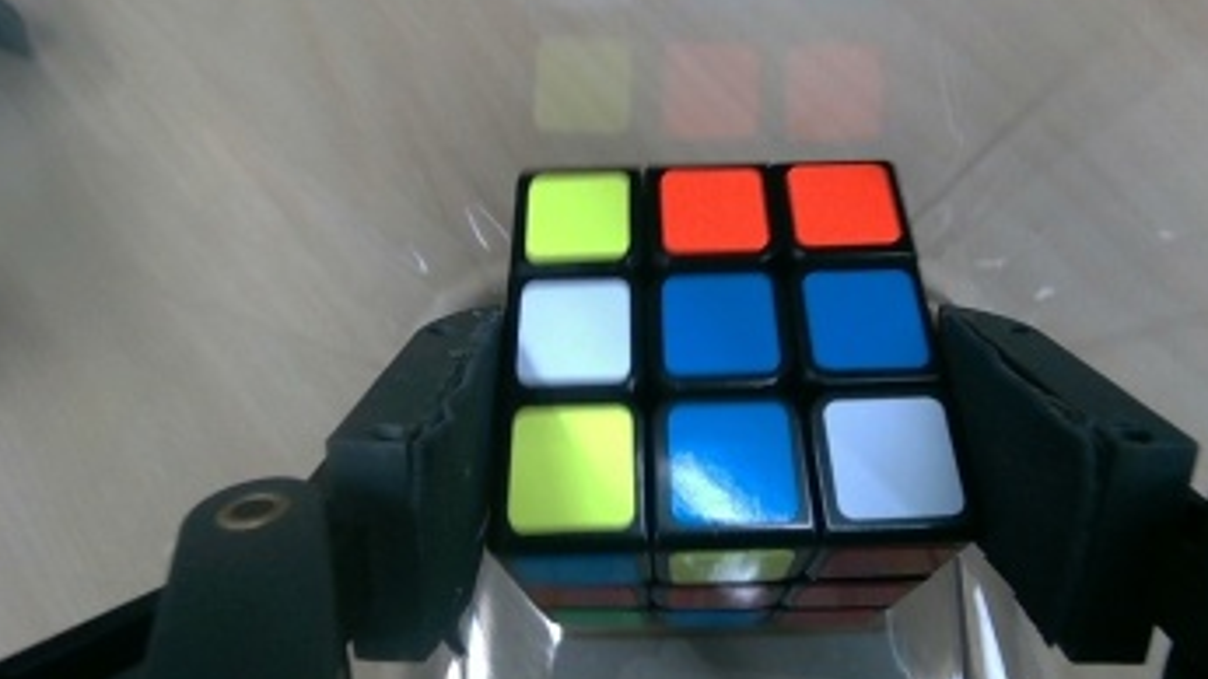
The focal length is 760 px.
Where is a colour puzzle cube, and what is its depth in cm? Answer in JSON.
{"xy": [730, 488], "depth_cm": 8.5}
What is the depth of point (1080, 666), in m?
0.151
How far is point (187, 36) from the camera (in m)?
0.180
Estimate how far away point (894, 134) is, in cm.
17.2
